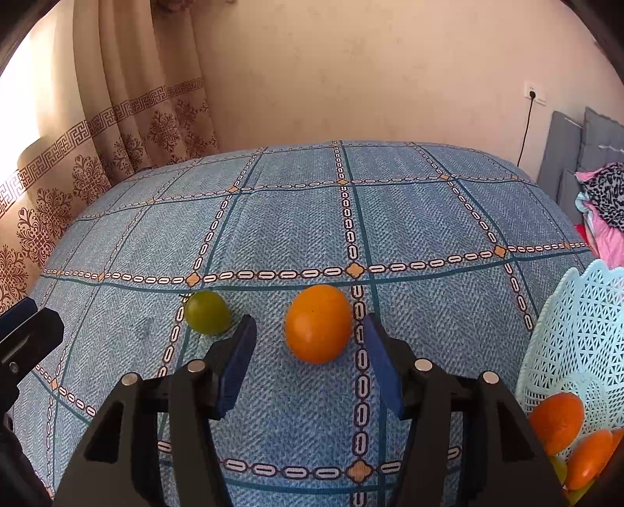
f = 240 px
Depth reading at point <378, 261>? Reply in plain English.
From the lens, point <378, 261> is about 17.0 centimetres away.
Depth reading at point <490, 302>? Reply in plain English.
From the lens, point <490, 302> is about 13.0 centimetres away.
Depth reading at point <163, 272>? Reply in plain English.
From the lens, point <163, 272> is about 18.4 centimetres away.
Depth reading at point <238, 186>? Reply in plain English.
From the lens, point <238, 186> is about 27.1 centimetres away.
